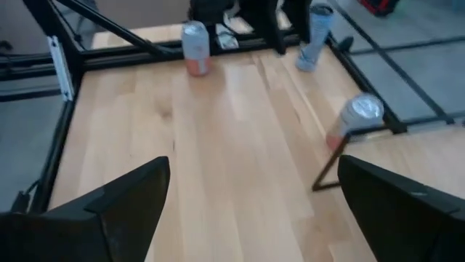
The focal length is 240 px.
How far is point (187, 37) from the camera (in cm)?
54.9
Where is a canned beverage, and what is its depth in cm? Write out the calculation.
Location: (194, 36)
Endpoints: (193, 20), (199, 75)
Span in pixels = sqrt((199 - 193)**2 + (75 - 20)**2) = 55 px
Real span ~ 13.2 cm
Distance = focal length * real span / span in pixels = 240 * 13.2 / 55 = 57.6 cm
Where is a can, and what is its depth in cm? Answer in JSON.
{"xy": [322, 12], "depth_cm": 53.4}
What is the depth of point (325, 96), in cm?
59.0
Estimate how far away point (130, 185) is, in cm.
7.6
